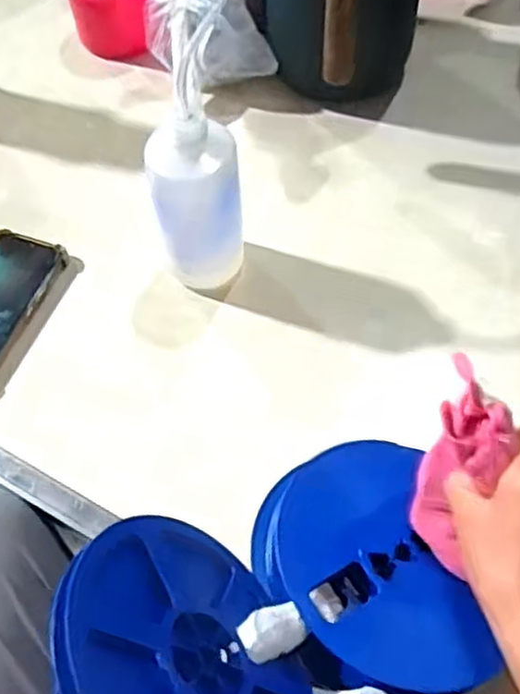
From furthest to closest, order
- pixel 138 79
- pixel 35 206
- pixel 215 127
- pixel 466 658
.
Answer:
pixel 138 79 > pixel 35 206 > pixel 215 127 > pixel 466 658

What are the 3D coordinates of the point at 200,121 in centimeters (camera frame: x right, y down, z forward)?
(-4.4, -16.5, 53.6)

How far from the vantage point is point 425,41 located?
822mm

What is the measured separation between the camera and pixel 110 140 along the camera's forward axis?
770 millimetres

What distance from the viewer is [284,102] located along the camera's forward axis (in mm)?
780

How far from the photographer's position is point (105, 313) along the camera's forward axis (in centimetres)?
63.6

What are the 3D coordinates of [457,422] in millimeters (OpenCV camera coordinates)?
(124, 48, 455)

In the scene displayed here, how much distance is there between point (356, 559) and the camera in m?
0.465

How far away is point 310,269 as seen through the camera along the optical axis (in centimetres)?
63.4

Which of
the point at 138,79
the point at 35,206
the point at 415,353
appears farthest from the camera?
the point at 138,79

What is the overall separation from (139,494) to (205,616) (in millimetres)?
183

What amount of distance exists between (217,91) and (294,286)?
282mm

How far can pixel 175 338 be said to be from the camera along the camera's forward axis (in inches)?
24.43

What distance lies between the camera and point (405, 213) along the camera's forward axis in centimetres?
68.1

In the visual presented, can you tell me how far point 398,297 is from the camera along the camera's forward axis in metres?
0.623

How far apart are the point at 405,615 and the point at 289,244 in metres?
0.332

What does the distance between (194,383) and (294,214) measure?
0.620 ft

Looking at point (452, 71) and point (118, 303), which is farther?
point (452, 71)

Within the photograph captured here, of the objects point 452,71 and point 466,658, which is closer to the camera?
point 466,658

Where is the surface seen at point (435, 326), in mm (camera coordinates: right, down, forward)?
(147, -16, 613)

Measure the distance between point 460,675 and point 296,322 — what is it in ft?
1.033

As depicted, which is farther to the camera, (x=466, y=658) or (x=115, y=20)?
(x=115, y=20)

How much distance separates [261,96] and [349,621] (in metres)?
0.559
